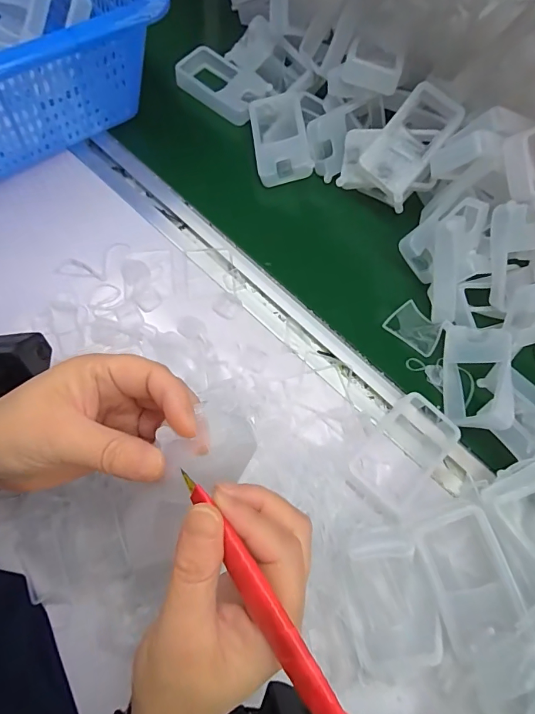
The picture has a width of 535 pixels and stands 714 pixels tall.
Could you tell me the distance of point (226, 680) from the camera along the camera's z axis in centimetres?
15.8

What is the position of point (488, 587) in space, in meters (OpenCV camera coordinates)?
(0.154, 0.160, 0.277)

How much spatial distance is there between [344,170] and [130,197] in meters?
0.215

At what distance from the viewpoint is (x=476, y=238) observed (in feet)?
1.175

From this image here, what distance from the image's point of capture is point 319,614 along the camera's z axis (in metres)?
0.283

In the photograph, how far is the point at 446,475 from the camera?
332 millimetres

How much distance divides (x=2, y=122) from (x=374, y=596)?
45.5cm

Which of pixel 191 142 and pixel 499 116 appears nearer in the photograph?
pixel 499 116

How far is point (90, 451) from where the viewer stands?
19.0 cm

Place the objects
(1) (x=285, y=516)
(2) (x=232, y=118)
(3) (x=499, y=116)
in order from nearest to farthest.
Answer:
(1) (x=285, y=516)
(3) (x=499, y=116)
(2) (x=232, y=118)

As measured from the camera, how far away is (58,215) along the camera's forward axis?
39.4cm

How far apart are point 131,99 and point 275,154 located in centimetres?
14.9

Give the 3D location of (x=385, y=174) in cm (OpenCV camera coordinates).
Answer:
(11.4, -17.5, 39.4)

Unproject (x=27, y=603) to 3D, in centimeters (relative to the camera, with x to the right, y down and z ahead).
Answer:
(-15.6, 16.1, 26.6)

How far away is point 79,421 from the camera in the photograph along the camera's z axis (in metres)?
0.194

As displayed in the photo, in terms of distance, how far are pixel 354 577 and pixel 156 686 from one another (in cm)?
15.9

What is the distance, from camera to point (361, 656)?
27.1 centimetres

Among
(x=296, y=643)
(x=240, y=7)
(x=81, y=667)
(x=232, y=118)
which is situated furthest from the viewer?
(x=240, y=7)

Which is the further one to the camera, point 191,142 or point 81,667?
point 191,142

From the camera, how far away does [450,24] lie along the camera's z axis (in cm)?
42.4

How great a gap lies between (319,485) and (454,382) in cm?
16.4

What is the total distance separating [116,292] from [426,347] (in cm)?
28.4

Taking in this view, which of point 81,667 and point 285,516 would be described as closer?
point 285,516
